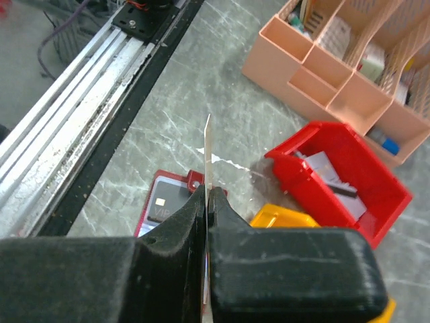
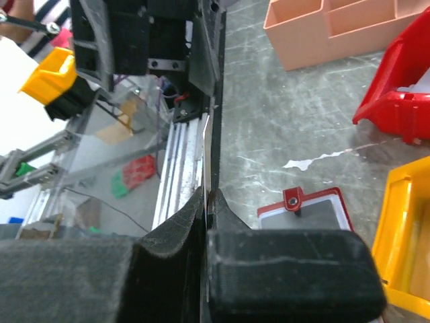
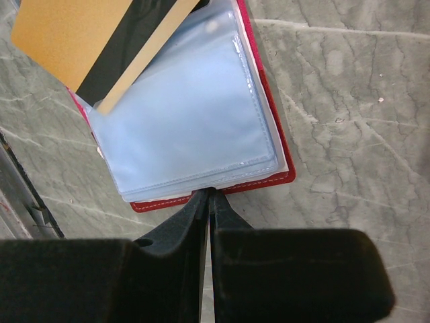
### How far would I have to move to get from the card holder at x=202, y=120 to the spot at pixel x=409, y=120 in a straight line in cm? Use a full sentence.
Measured in 3D, the distance from the card holder at x=202, y=120 to the spot at pixel x=409, y=120 is 9.1 centimetres.

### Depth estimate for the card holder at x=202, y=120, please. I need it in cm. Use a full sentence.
Along the camera's viewing axis, the card holder at x=202, y=120 is 12.3 centimetres out.

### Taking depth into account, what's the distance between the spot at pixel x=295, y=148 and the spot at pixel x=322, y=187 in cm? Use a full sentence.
Taking depth into account, the spot at pixel x=295, y=148 and the spot at pixel x=322, y=187 are 2.6 centimetres apart.

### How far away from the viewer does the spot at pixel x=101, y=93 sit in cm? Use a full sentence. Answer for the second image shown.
Looking through the camera, the spot at pixel x=101, y=93 is about 83.5 centimetres away.

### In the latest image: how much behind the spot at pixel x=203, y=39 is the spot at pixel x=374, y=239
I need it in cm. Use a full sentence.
Seen from the camera, the spot at pixel x=374, y=239 lies further off than the spot at pixel x=203, y=39 by about 3.2 centimetres.

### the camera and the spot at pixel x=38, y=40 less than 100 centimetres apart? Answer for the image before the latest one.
nope

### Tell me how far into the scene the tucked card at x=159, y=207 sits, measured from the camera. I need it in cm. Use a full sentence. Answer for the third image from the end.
Along the camera's viewing axis, the tucked card at x=159, y=207 is 33.7 centimetres out.

